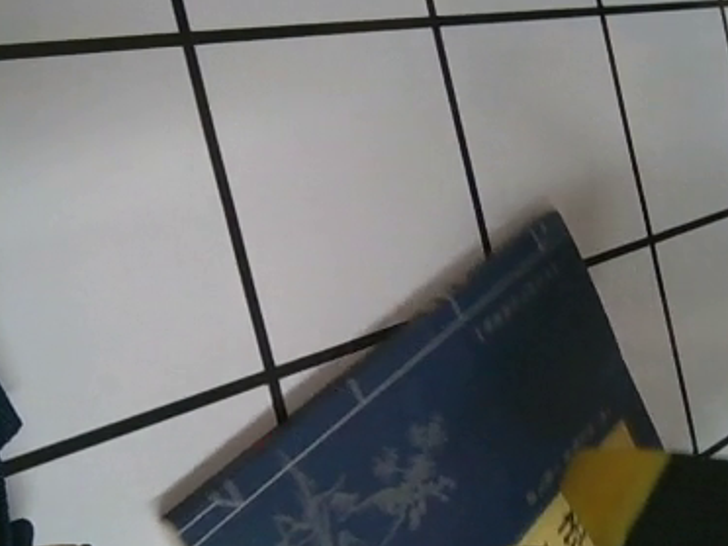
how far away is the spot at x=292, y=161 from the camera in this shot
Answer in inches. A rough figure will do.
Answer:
About 9 inches from the camera.
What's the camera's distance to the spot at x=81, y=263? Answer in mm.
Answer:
194 millimeters from the camera.
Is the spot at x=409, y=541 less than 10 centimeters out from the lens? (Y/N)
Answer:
N.
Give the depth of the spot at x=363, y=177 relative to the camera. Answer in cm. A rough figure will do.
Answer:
About 25 centimeters.
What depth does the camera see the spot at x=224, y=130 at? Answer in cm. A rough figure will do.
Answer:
Roughly 22 centimeters from the viewpoint.
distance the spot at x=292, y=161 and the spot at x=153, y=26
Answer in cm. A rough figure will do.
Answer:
Roughly 6 centimeters in a straight line.
